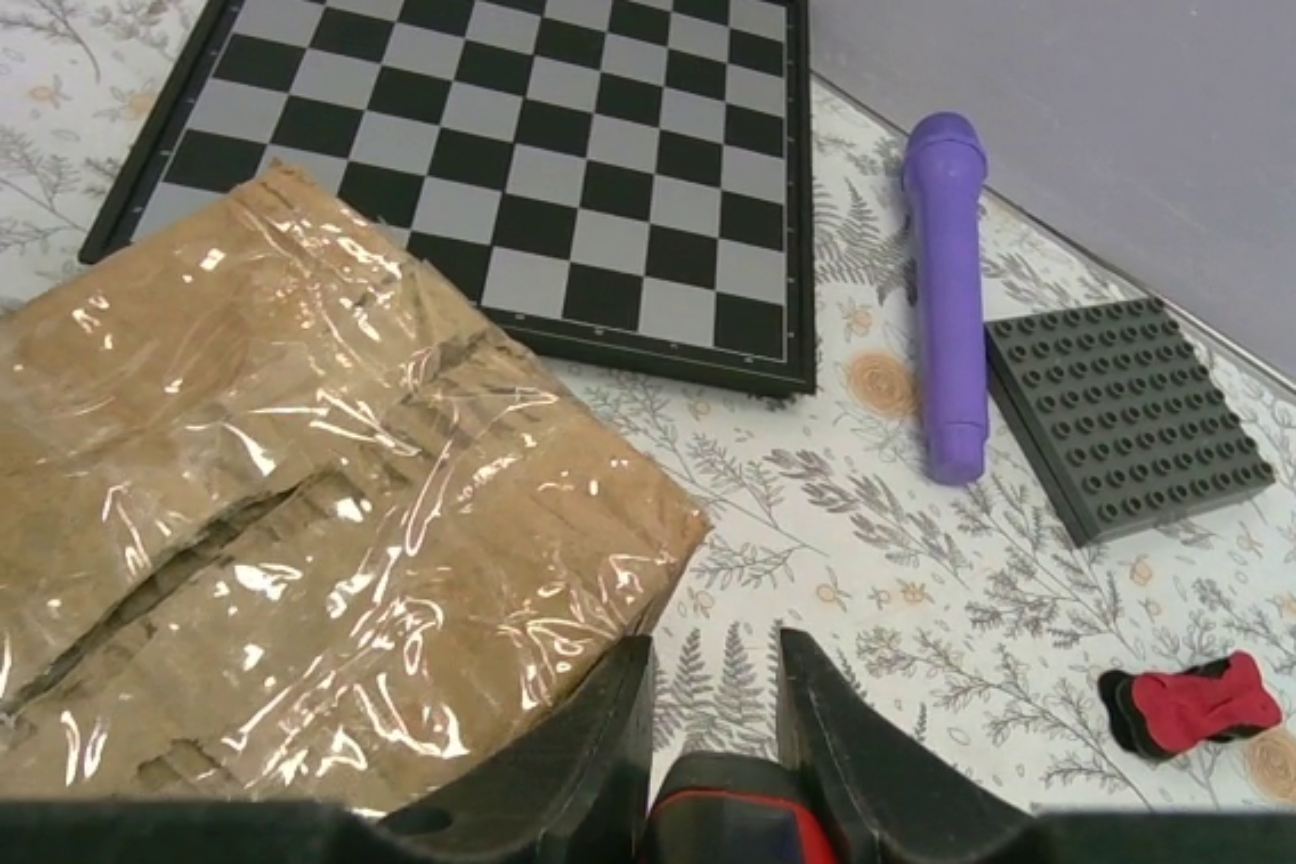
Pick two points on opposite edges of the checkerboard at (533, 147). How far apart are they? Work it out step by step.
True span ≈ 31.2 cm
Opposite edges: (172, 82), (807, 198)
Span in the image = sqrt((807 - 172)^2 + (198 - 82)^2) = 646 px
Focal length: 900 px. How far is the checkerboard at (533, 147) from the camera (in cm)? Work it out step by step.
Distance from the camera = focal length * true span / span in the image = 900 * 31.2 / 646 = 43.5 cm
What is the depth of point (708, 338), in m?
0.42
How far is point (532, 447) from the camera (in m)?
0.15
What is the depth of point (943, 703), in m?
0.39
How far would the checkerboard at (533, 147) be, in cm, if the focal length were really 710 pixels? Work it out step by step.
Distance from the camera = focal length * true span / span in the image = 710 * 31.2 / 646 = 34.3 cm
